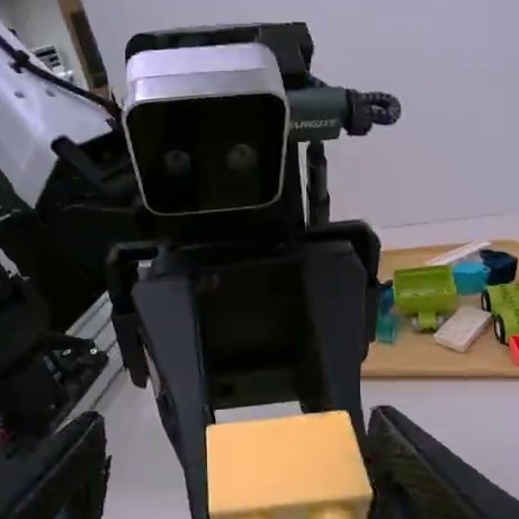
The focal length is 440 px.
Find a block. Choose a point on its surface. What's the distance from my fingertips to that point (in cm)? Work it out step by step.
Where the fingertips would meet: at (238, 432), depth ≈ 9.5 cm
Block: at (289, 474), depth ≈ 8.6 cm
Forward = object depth - fingertip depth = 8.6 - 9.5 = -0.9 cm
Right of the fingertips ≈ 1.0 cm
Down from the fingertips ≈ 0.5 cm
Total distance = √(forward² + right² + down²) = √((-0.9)² + 1.0² + 0.5²) = 1.4 cm
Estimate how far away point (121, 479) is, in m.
0.42
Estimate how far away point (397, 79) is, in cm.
65.5
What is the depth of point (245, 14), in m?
0.67
